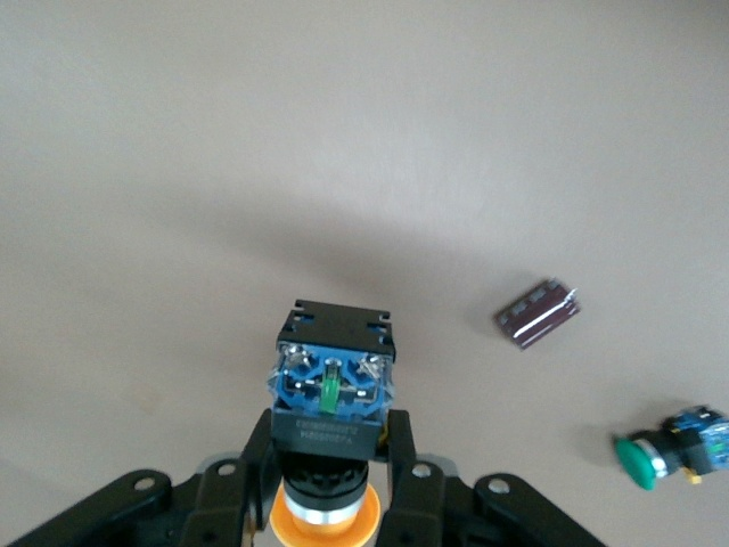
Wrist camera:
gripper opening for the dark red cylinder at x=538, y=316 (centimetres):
3.3
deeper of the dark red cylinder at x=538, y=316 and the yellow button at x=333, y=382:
dark red cylinder
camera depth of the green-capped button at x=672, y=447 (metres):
0.328
